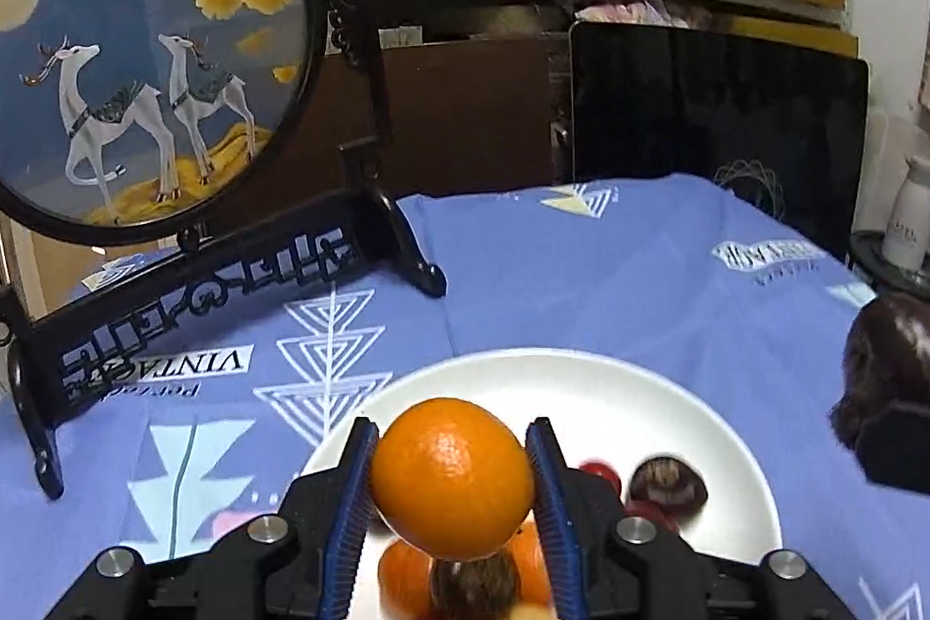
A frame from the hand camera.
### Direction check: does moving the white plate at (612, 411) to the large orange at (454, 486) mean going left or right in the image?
left

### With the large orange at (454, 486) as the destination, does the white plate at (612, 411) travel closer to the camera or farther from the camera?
closer

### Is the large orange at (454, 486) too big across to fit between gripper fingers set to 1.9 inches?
no

